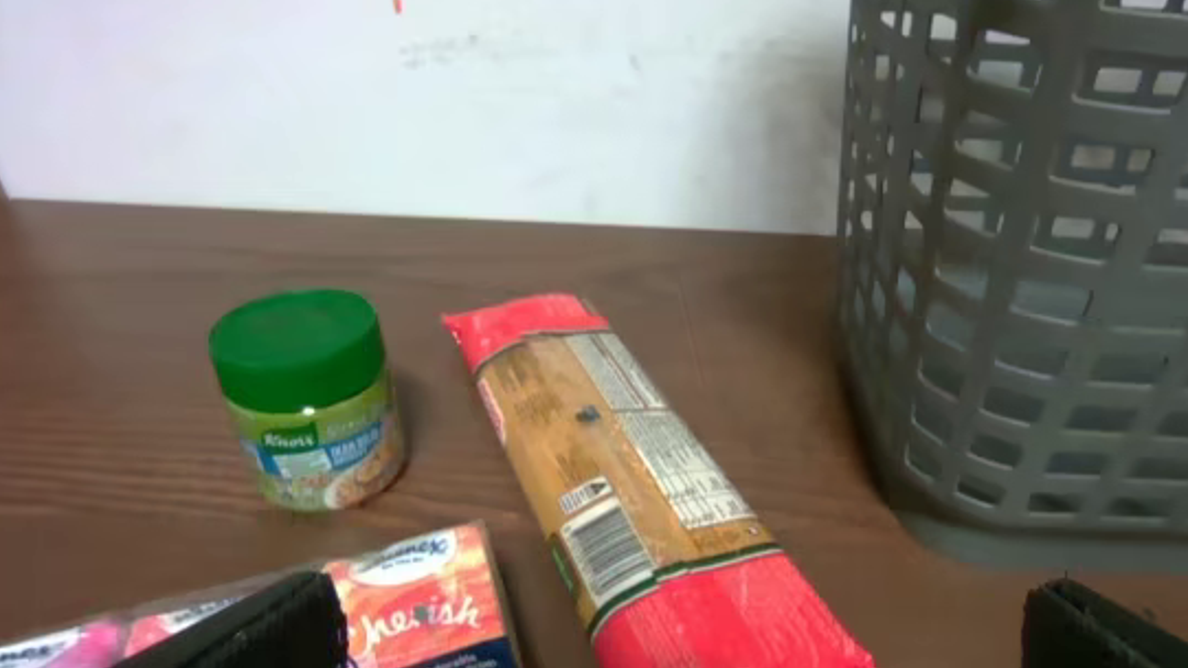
(1) Suppose the container seen at (295,341) gets nudged to the left in the picture; would it end up more centred?
Solution: no
(2) Would a person facing the camera need to reach to their right to get the container seen at (295,341)?
Solution: yes
